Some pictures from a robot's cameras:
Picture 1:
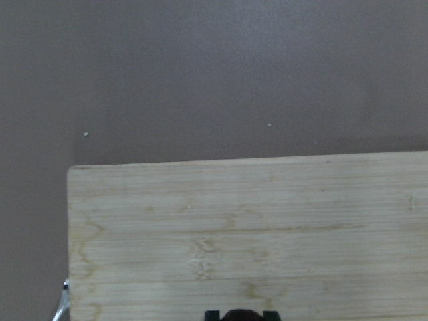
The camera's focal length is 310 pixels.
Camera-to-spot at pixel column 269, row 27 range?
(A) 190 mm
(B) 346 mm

A

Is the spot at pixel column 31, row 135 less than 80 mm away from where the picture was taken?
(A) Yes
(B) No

B

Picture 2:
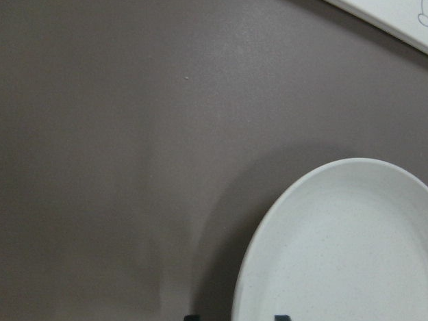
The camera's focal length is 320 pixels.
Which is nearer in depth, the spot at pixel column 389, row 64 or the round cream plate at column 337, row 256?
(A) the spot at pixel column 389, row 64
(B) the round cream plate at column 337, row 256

B

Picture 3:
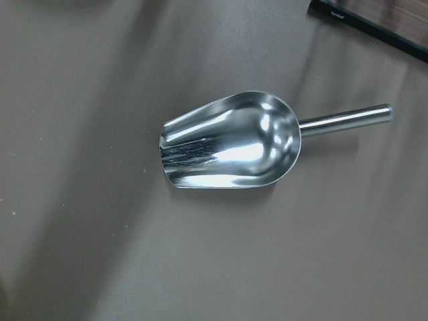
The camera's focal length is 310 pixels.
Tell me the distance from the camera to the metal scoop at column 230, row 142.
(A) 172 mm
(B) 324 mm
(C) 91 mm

B

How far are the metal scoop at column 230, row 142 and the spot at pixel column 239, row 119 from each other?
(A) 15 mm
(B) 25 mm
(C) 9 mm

B

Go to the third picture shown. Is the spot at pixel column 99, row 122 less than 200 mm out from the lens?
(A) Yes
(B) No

B

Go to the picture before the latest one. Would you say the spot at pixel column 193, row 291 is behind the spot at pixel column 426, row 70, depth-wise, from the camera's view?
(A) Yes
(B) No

B

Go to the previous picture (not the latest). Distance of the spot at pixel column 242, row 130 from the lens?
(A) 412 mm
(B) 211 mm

B

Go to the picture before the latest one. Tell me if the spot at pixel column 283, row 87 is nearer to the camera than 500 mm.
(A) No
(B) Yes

B

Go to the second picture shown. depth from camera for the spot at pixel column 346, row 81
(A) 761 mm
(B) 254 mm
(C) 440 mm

B

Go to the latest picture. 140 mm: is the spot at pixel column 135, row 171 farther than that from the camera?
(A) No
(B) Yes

B

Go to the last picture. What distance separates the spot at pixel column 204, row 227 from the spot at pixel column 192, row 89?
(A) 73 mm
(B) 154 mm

B

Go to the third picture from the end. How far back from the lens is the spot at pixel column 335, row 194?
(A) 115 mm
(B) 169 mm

B

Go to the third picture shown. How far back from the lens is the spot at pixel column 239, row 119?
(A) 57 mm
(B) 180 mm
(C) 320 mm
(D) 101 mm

C

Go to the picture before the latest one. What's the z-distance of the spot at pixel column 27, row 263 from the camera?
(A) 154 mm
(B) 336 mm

A

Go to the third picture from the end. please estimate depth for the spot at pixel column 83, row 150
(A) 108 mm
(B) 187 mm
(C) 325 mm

B

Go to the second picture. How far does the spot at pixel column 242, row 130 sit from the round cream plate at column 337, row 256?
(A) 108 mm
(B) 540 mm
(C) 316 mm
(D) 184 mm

A

